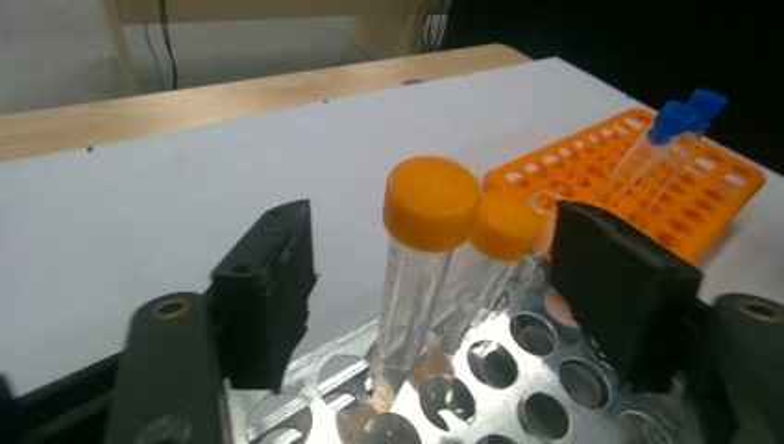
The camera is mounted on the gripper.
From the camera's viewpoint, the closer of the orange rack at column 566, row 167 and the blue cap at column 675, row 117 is the blue cap.
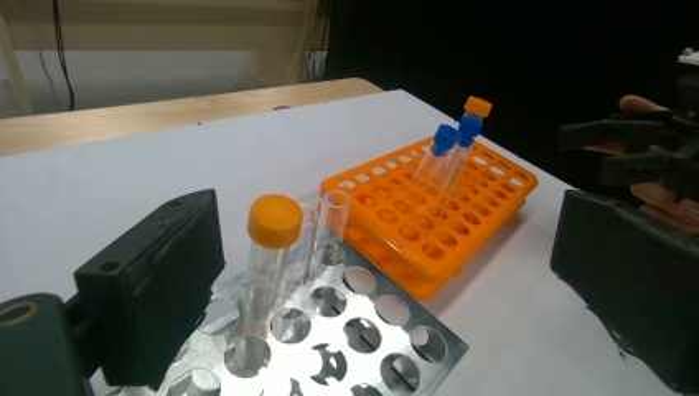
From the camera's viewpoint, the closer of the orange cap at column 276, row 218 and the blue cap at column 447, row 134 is the orange cap.
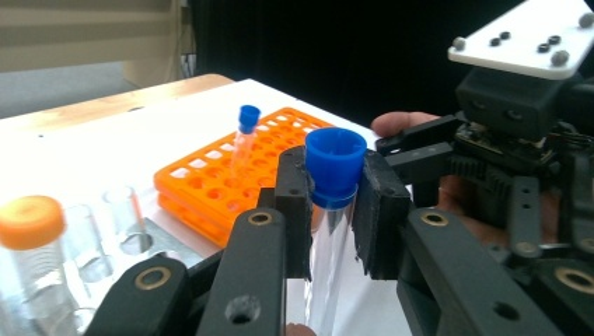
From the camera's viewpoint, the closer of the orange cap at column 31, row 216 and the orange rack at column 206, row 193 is the orange cap.
